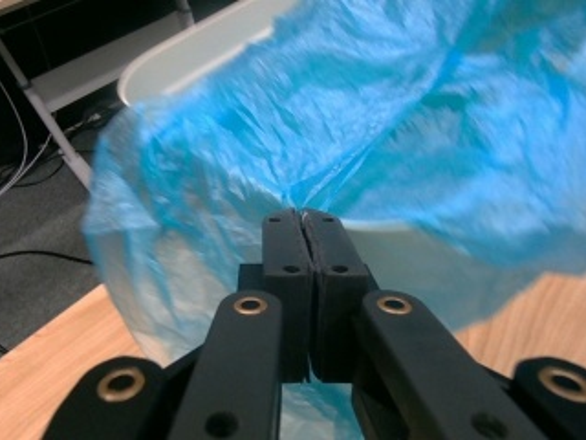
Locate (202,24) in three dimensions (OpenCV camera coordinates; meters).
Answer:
(-0.050, -0.106, 0.212)

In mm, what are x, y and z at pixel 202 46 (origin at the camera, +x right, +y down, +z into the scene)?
(-50, -95, 214)

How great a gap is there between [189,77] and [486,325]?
13.74 inches

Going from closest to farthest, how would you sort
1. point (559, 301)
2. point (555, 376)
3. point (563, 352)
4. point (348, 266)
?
point (555, 376), point (348, 266), point (563, 352), point (559, 301)

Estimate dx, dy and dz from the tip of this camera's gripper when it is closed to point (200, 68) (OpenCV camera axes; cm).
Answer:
(-5.2, -9.2, 10.4)

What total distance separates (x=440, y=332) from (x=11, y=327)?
1.466 metres

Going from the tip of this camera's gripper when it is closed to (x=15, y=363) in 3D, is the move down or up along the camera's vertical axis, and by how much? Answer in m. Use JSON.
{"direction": "down", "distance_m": 0.151}

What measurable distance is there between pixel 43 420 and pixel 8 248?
52.10 inches

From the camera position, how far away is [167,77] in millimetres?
206

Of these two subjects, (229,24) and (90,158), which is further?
(90,158)

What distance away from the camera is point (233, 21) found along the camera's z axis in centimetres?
22.2

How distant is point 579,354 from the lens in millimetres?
372

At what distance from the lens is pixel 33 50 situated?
1574mm

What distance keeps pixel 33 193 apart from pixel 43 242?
33.4cm

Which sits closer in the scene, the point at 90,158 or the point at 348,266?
the point at 348,266

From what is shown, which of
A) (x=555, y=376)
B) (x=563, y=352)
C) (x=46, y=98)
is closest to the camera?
(x=555, y=376)

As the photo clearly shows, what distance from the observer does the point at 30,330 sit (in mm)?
1153

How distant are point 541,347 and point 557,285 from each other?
74mm

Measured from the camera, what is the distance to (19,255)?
137.2 centimetres

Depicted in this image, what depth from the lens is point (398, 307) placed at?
75mm

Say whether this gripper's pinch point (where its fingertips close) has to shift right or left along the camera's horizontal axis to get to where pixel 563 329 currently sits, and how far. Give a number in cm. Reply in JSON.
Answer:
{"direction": "right", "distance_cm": 24.8}

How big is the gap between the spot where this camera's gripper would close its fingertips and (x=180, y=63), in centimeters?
14.5

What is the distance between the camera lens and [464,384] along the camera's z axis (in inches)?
2.17

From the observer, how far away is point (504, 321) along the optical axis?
396 mm

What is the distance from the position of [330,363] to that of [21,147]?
2.070 meters

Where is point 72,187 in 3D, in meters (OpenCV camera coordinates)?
(-0.927, -0.135, 1.591)

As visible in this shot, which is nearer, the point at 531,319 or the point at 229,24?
the point at 229,24
